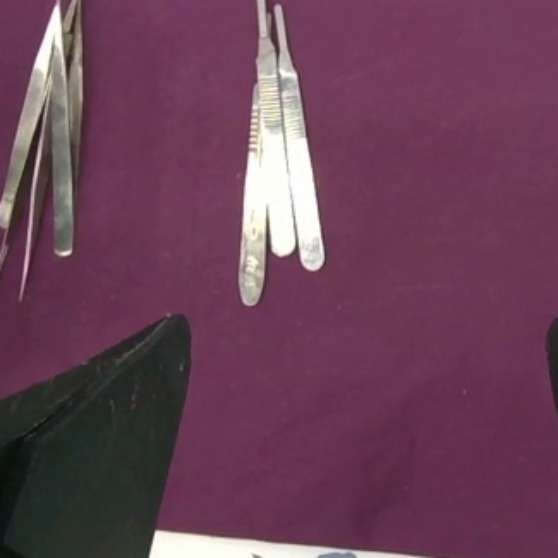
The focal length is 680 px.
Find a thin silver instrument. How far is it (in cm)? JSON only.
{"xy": [301, 177], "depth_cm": 30.6}
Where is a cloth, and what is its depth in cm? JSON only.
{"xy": [369, 412], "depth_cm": 29.6}
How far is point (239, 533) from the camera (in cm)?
30.3
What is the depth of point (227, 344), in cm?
30.9
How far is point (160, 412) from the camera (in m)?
0.127
